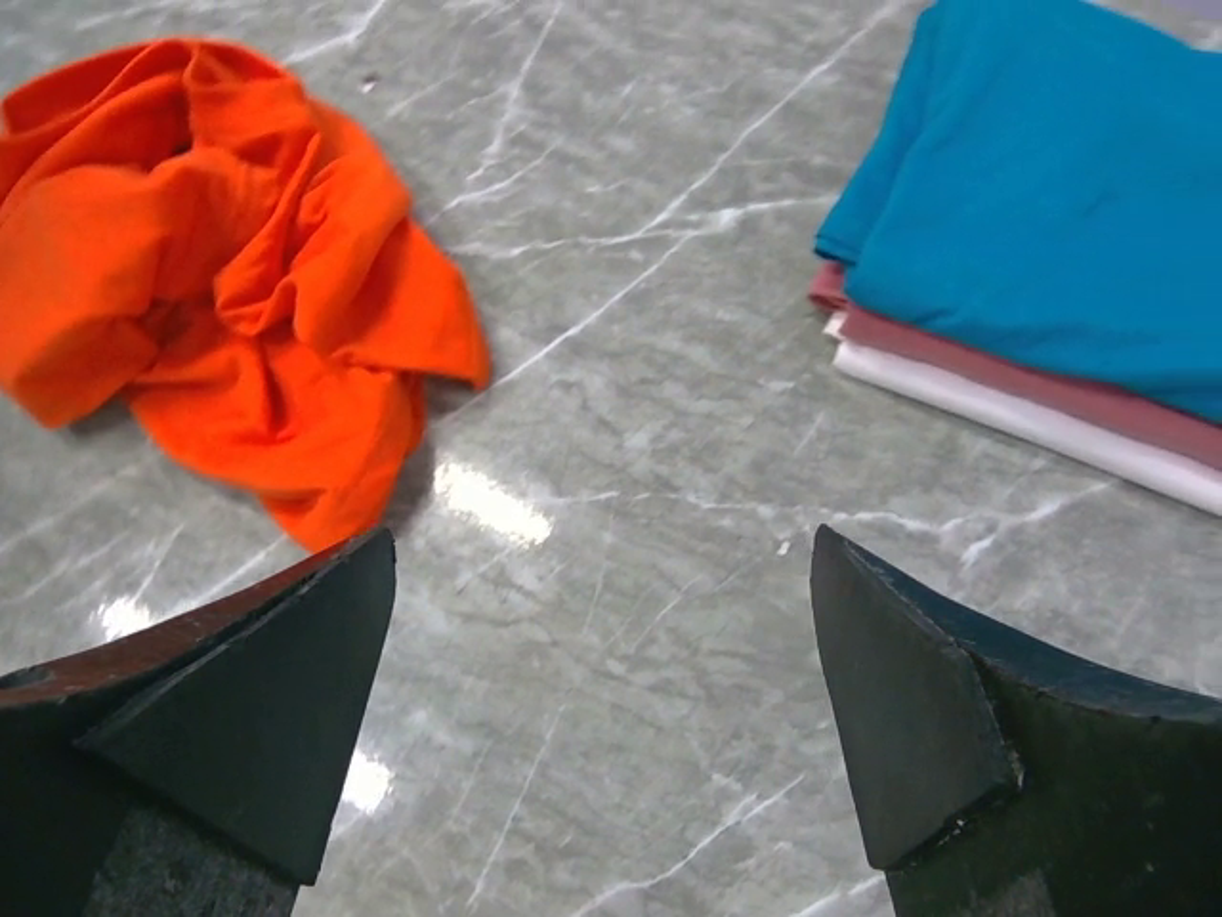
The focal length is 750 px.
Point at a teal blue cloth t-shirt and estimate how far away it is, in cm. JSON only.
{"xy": [1028, 214], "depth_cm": 33.0}
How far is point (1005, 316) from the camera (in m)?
0.314
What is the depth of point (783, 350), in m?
0.389
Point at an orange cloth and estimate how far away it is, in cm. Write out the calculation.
Pixel: (218, 262)
Opposite edges: (152, 438), (311, 99)
Size in the image = sqrt((311 - 152)^2 + (438 - 99)^2) = 374 px
Actual size ≈ 18.8 cm
Depth = focal length * actual size / size in the image = 750 * 18.8 / 374 = 37.7 cm
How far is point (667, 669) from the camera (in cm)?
34.0
